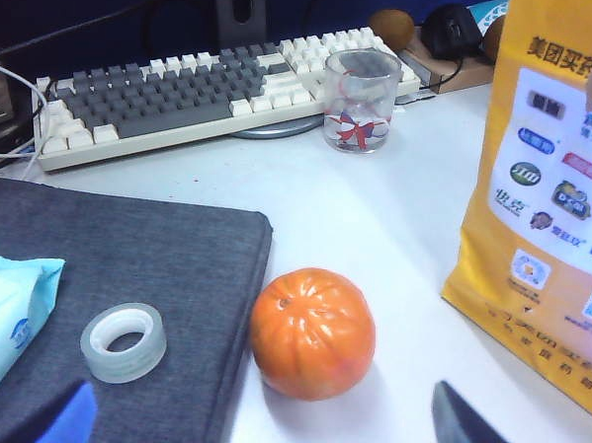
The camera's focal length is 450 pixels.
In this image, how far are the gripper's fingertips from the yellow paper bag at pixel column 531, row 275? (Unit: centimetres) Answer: 20.5 centimeters
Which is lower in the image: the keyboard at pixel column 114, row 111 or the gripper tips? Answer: the gripper tips
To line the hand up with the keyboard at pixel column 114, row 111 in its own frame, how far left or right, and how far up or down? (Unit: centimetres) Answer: 19.5 centimeters to the left, then 6.3 centimeters down
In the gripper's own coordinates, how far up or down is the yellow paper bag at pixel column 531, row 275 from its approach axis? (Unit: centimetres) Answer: 7.5 centimeters down
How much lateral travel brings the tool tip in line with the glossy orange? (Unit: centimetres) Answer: 1.2 centimeters to the right
